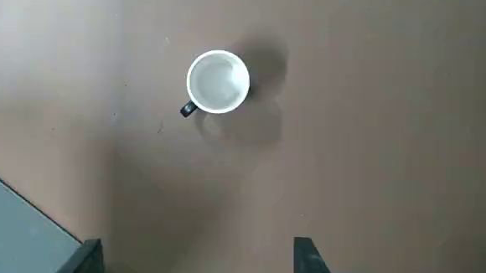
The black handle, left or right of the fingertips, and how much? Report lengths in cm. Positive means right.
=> -3.8
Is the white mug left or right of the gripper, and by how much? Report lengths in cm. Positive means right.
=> 0.7
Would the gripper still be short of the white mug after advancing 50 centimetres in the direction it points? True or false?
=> False.
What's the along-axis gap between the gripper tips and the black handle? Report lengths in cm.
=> 36.6
